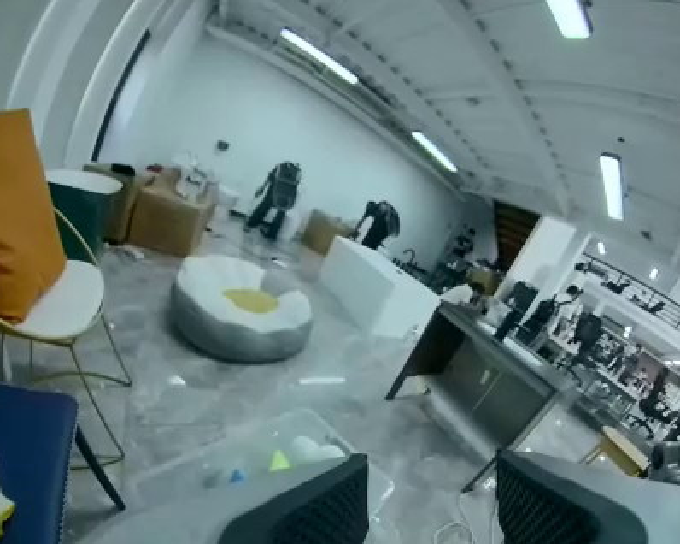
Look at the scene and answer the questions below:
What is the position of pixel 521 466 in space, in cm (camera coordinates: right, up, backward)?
(5.5, -6.2, -5.4)

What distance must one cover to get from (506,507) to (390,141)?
554.8cm

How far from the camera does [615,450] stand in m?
0.888

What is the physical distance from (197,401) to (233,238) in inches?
106.03

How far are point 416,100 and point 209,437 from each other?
4.378 meters

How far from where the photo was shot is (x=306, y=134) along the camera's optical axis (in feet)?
14.663

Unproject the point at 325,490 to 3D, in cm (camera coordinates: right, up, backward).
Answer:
(-0.8, -6.0, -6.0)

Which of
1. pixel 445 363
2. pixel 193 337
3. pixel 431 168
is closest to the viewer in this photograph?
pixel 193 337

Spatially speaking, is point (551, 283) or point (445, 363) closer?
point (445, 363)

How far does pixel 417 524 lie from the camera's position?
2.312 feet

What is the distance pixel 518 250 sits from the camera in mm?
4550

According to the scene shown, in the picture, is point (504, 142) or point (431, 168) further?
point (431, 168)

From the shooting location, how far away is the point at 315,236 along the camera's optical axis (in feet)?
15.771

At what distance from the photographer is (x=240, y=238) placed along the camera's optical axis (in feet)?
11.684

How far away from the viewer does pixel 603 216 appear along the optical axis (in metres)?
2.786

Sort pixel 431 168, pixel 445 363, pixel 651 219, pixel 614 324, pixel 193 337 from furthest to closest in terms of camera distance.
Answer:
pixel 431 168 → pixel 614 324 → pixel 651 219 → pixel 445 363 → pixel 193 337

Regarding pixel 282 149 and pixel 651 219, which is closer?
pixel 651 219

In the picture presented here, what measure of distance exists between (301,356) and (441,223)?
539.7 cm

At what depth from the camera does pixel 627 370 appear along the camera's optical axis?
2.179m

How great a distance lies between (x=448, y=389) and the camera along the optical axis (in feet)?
4.870

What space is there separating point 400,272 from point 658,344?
15.816 ft

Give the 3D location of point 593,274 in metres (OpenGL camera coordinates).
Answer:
(4.759, 0.212, -3.479)

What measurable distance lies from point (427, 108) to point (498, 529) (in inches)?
187.27
